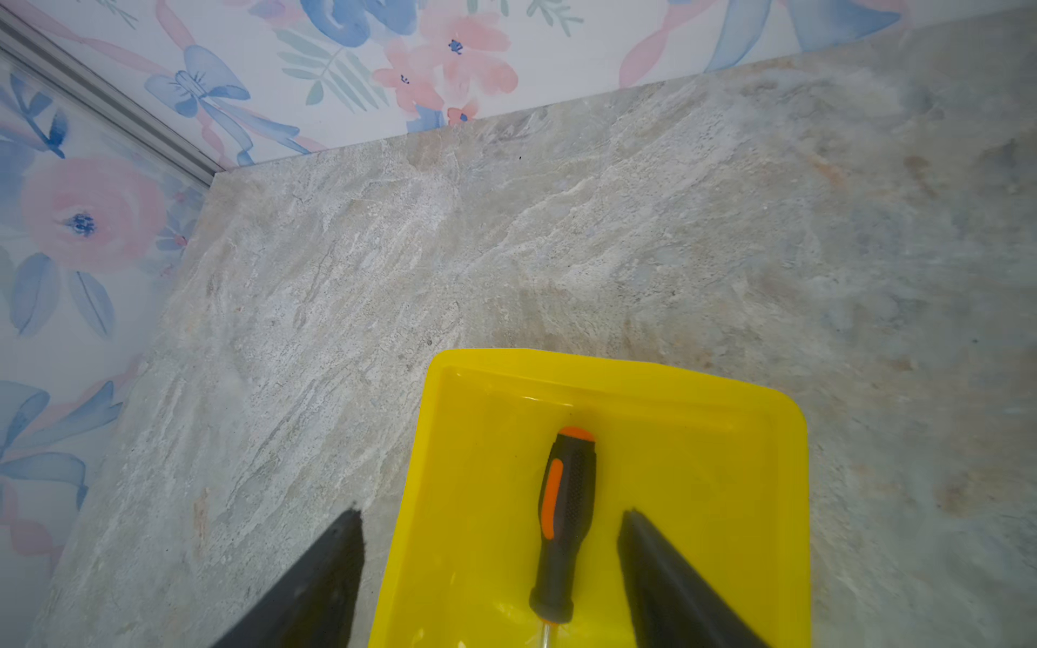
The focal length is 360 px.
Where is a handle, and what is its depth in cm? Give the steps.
Location: (564, 505)
Edges: (540, 524), (589, 529)
Apparent size = sqrt((589 - 540)^2 + (529 - 524)^2) = 49 px
Physical size ≈ 2.7 cm
Distance from the camera = focal length * physical size / apparent size = 360 * 2.7 / 49 = 19.8 cm
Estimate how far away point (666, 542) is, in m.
0.078
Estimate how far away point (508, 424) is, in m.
0.257
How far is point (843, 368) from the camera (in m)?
0.204
